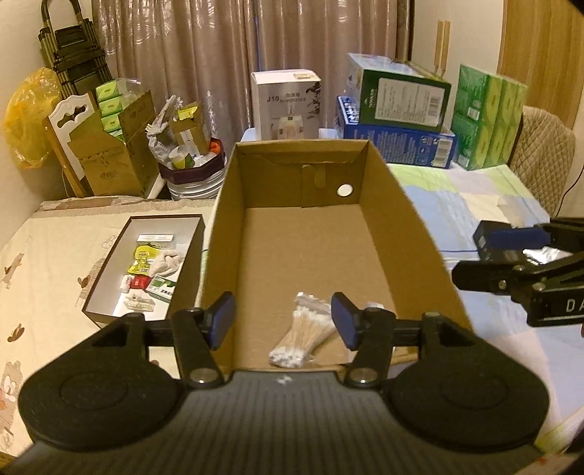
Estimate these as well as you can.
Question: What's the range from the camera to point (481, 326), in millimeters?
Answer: Somewhere near 289 mm.

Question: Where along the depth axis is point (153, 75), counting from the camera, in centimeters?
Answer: Roughly 133.6 cm.

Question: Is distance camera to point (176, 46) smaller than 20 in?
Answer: No.

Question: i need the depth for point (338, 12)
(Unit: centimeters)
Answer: I'd say 108.3 cm.

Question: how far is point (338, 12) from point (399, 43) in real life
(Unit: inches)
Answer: That's roughly 14.6 in.

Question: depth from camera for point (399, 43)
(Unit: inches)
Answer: The camera is 44.3 in from point (399, 43).

